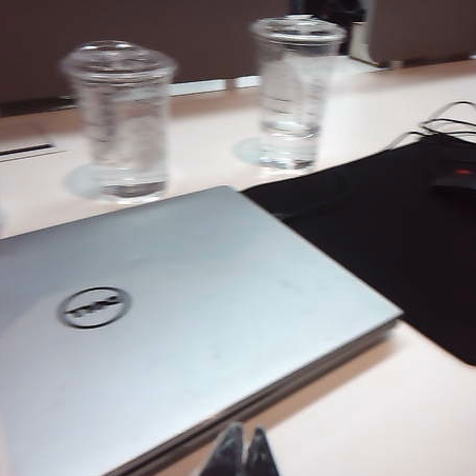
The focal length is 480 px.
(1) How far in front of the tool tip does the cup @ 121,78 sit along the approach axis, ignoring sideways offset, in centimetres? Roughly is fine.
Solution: Looks like 34 cm.
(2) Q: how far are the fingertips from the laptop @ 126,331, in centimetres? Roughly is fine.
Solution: 21 cm away.
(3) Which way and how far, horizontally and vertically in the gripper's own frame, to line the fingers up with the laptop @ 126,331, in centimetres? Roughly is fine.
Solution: The gripper should go 9 cm to the left and 10 cm down.
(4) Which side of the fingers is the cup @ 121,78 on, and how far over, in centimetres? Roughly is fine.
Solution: About 13 cm to the left.
